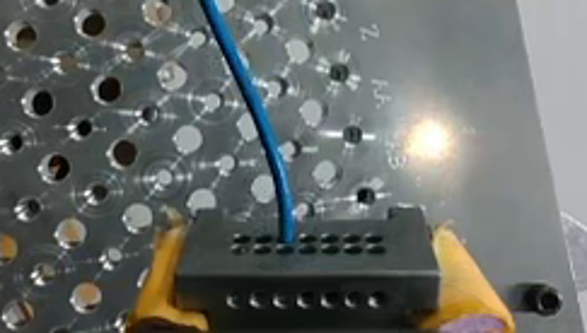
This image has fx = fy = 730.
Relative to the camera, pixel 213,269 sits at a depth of 10.9 centimetres.
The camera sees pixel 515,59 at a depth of 23.4 centimetres.
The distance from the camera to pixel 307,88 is 22.6 centimetres.
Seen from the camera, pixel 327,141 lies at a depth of 22.7 centimetres.
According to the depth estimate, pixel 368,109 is 22.8 centimetres from the camera.
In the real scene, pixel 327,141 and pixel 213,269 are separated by 12.3 centimetres, point to point.
